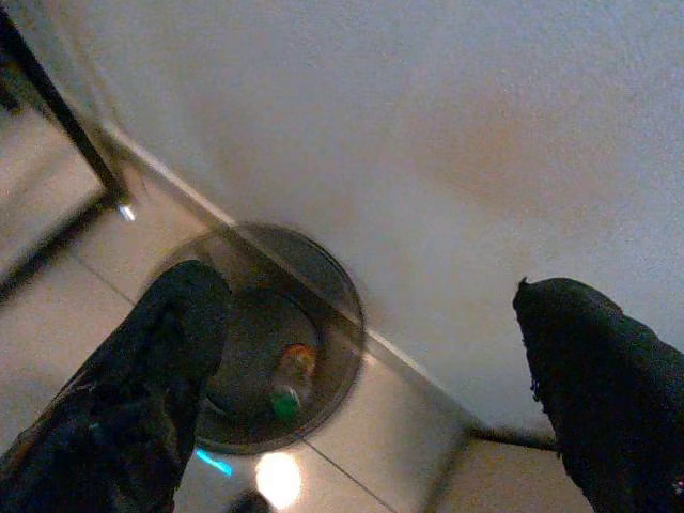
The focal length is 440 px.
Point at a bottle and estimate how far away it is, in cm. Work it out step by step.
Location: (291, 394)
Edge pixels: (287, 421), (297, 344)
Apparent size = √((297 − 287)² + (421 − 344)²) = 78 px
Actual size ≈ 11.5 cm
Distance from the camera = focal length × actual size ÷ apparent size = 440 × 11.5 ÷ 78 = 64.9 cm
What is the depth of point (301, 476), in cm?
68.4
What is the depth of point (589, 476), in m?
0.072
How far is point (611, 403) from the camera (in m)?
0.071
